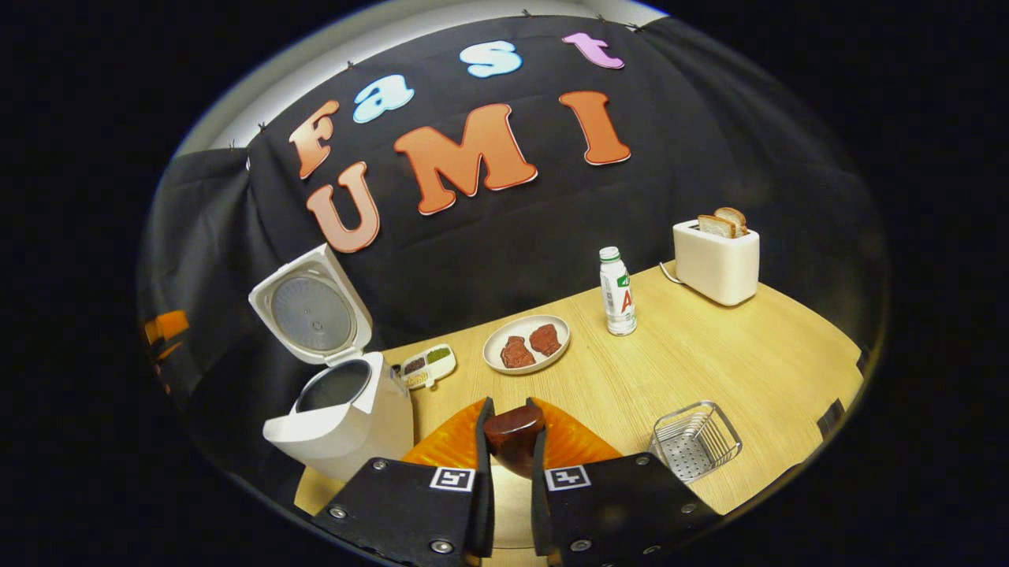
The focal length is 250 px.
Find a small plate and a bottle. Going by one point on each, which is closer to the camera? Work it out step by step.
Small plate: pixel (520, 327), depth ≈ 61.8 cm
Bottle: pixel (618, 300), depth ≈ 42.6 cm
Comparison: 42.6 < 61.8
Answer: bottle
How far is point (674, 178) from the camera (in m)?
0.624
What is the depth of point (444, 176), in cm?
64.8
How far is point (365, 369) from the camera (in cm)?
38.7
